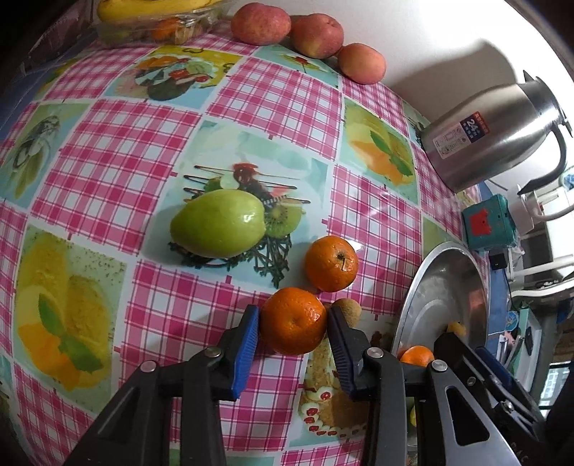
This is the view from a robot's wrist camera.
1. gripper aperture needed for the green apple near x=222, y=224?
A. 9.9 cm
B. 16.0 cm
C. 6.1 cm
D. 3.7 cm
D
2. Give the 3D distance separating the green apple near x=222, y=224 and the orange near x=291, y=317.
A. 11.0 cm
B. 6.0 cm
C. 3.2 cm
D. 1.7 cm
B
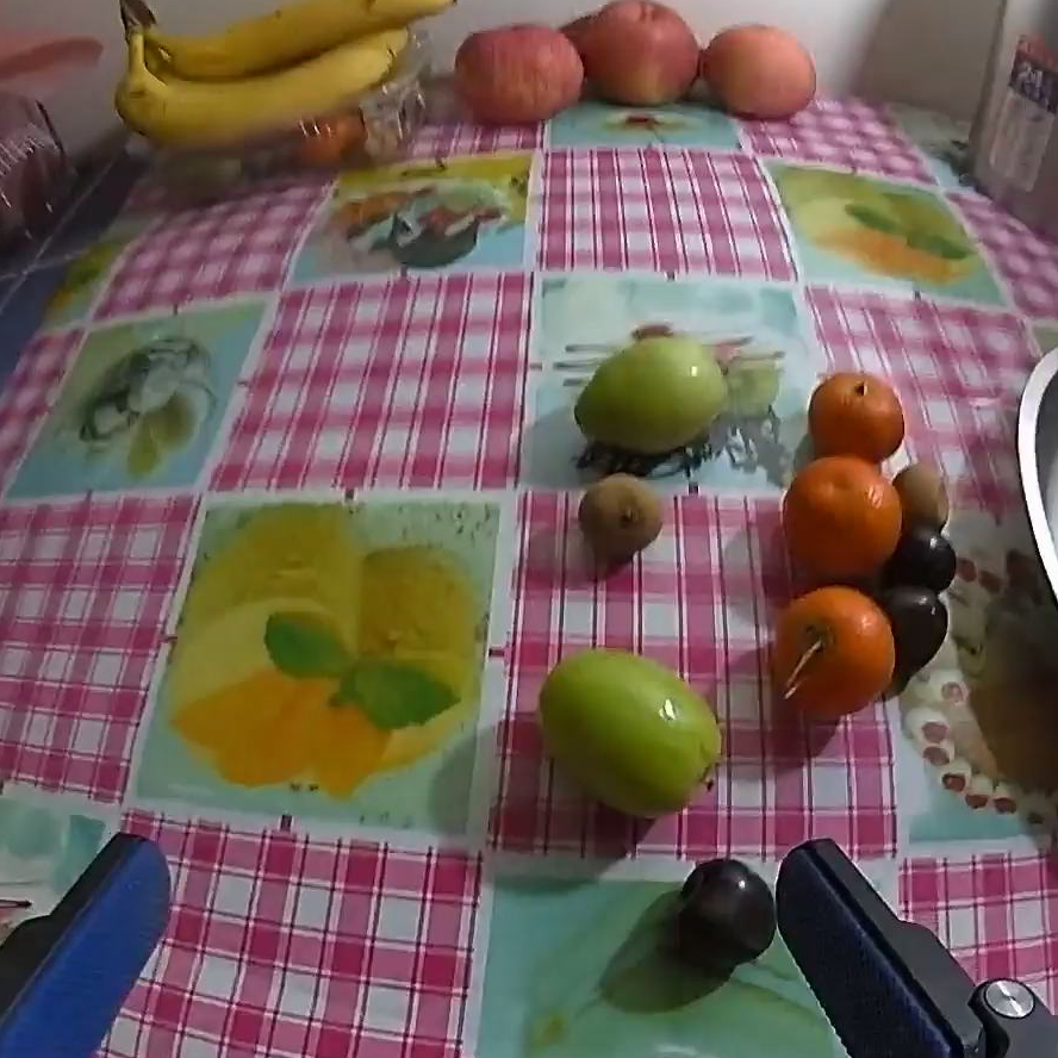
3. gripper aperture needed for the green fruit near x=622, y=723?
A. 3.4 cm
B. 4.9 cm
B
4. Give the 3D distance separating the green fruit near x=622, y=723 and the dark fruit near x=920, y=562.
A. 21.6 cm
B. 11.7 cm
B
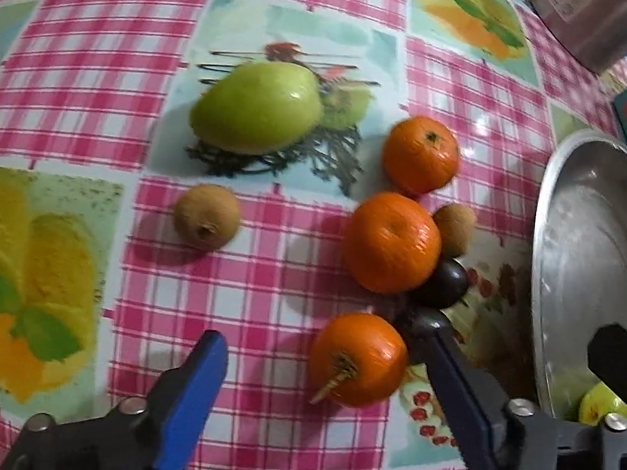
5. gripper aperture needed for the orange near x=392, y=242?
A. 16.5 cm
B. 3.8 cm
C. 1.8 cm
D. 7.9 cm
B
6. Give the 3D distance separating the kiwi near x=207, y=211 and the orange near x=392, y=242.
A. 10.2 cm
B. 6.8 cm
B
